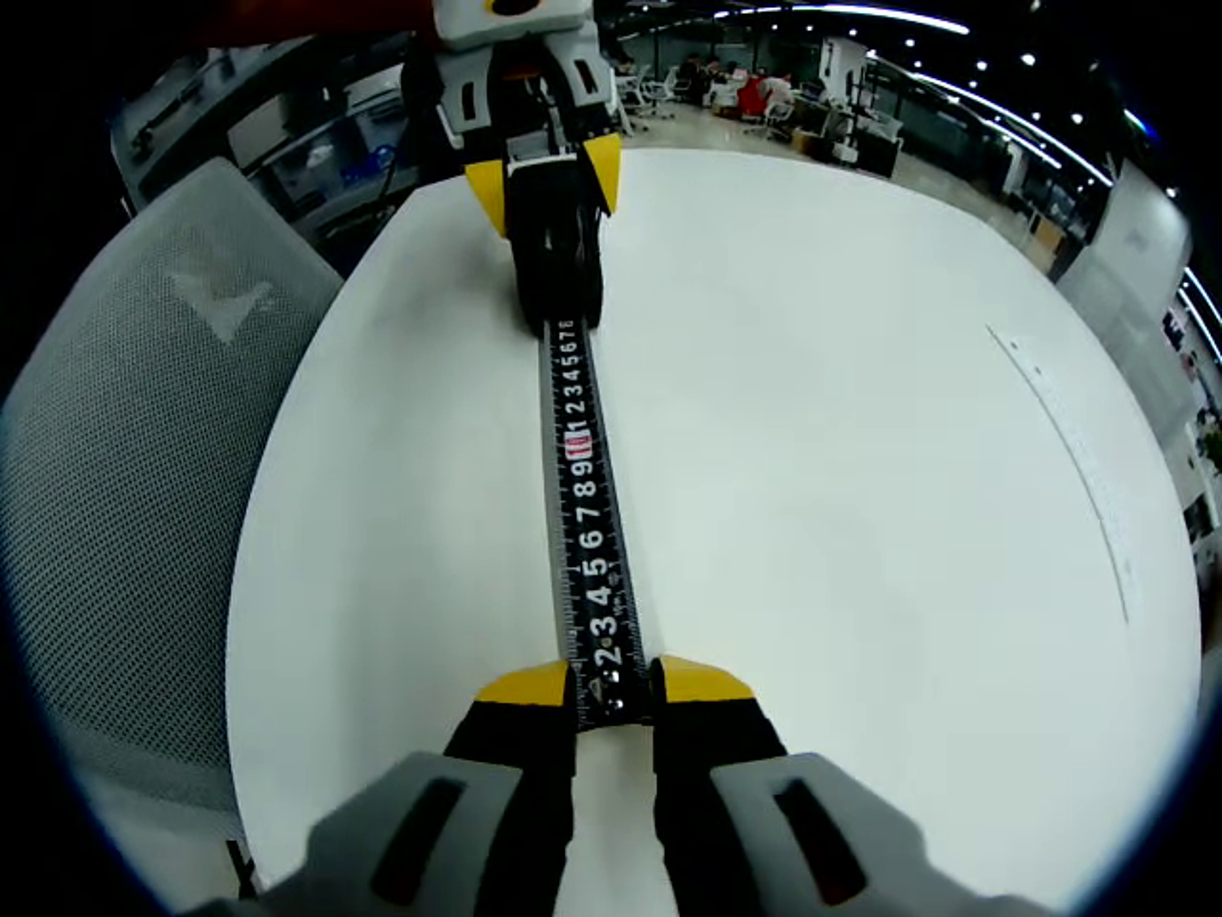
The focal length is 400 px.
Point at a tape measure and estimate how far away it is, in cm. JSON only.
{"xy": [600, 621], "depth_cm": 11.9}
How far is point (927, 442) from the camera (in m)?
0.17
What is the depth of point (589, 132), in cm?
16.1
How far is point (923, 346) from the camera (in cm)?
21.5
